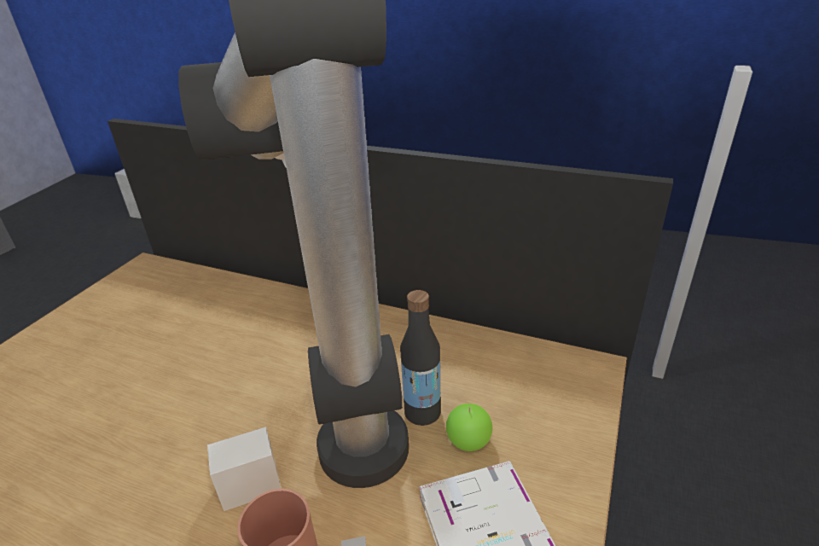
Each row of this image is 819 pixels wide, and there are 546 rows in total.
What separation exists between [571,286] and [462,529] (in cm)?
47.8

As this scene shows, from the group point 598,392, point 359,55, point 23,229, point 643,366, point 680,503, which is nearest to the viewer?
point 359,55

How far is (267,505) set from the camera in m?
0.668

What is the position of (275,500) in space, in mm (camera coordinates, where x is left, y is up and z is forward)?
(166, -280, 669)

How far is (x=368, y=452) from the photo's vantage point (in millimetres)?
771

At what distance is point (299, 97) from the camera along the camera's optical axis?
1.487 feet

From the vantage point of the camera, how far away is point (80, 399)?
37.07 inches

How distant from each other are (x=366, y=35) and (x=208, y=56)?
3231 millimetres

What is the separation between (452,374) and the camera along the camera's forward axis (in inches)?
37.57

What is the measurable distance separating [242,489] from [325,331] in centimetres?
27.9

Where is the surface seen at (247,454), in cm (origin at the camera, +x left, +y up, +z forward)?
(21.7, -24.4, 72.9)

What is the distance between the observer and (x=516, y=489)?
736mm

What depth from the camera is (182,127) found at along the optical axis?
1.160m

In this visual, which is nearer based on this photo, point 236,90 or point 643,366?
point 236,90

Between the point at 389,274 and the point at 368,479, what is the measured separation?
47.5 centimetres

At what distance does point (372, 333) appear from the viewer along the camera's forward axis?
0.655m

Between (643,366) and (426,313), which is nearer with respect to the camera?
(426,313)
